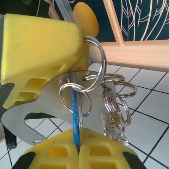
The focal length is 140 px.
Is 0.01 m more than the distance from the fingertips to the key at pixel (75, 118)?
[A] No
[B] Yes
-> [A]
